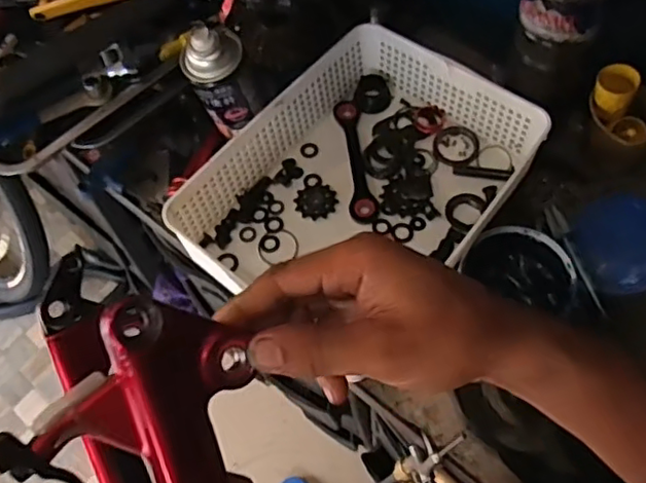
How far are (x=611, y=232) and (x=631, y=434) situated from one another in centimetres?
33.8

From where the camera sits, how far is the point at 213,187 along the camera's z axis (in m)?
0.643

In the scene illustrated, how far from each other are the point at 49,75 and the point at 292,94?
0.263 metres

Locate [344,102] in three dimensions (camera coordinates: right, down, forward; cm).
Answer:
(2.6, -16.6, 74.0)

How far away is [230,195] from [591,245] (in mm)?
375

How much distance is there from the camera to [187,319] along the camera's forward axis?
29.5 cm

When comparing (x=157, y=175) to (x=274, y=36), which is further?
(x=157, y=175)

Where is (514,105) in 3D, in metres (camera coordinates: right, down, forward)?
(0.197, -0.140, 0.637)

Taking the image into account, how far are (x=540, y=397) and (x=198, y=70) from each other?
44.5 centimetres

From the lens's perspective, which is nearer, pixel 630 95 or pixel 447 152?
pixel 630 95

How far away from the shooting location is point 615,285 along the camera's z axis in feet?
2.030

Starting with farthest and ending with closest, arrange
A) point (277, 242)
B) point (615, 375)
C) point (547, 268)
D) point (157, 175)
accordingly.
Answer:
point (157, 175), point (277, 242), point (547, 268), point (615, 375)

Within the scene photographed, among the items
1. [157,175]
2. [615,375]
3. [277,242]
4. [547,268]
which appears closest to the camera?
[615,375]

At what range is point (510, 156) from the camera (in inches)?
26.83

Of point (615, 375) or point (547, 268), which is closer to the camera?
point (615, 375)

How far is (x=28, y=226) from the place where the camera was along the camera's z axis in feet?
4.413

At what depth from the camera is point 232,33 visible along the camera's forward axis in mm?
621

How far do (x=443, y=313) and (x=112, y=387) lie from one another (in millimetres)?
152

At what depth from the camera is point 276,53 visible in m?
0.679

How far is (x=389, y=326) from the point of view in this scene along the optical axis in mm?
290

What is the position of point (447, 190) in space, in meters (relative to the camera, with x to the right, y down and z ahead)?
(0.134, -0.055, 0.670)

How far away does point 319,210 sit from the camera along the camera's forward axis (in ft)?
2.207

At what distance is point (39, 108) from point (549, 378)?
0.595 metres
